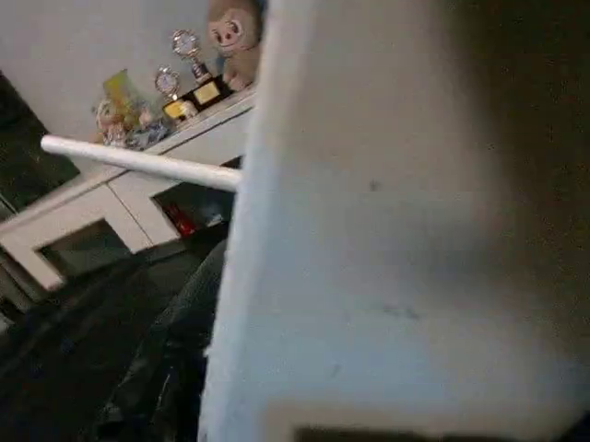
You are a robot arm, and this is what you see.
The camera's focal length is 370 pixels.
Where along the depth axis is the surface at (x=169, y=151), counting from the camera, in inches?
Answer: 23.3 in
